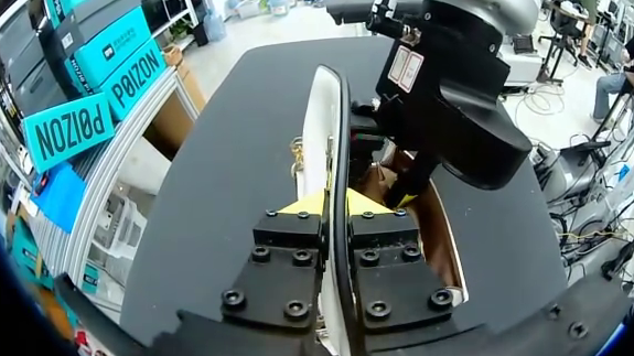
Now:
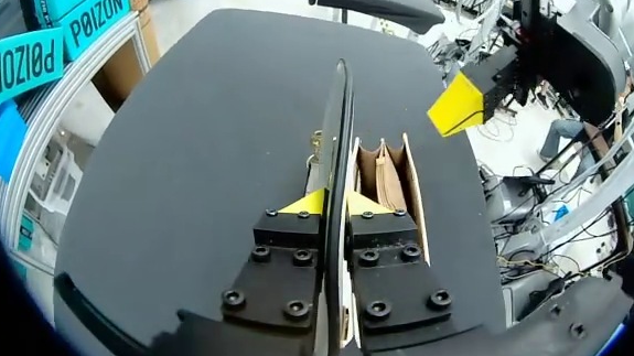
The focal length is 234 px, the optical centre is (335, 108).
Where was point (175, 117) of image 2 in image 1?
[229, 153]
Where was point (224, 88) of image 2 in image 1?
[269, 120]
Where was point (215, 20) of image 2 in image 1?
[247, 61]
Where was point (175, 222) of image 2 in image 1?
[238, 243]
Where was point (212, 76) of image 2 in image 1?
[256, 112]
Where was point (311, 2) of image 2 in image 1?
[338, 22]
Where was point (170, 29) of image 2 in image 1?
[210, 76]
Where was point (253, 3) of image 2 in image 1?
[284, 36]
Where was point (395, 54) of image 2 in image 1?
hidden
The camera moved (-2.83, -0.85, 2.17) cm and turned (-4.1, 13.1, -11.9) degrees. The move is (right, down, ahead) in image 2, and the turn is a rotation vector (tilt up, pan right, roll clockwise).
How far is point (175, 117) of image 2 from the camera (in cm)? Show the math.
In image 1: (229, 153)
Lens distortion: too large to triangulate
Estimated depth ≈ 32.7 cm
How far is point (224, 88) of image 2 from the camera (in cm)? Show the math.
In image 1: (269, 120)
Lens distortion: too large to triangulate
Estimated depth ≈ 39.7 cm
